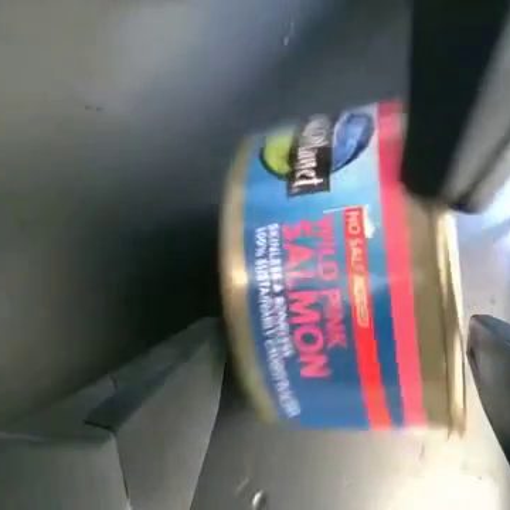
The vertical component of the blue-labelled salmon can at pixel (335, 269)'s offset from the gripper axis, in the wrist image, is 24 millimetres up.
Looking through the camera, the blue-labelled salmon can at pixel (335, 269) is about 85 millimetres away.
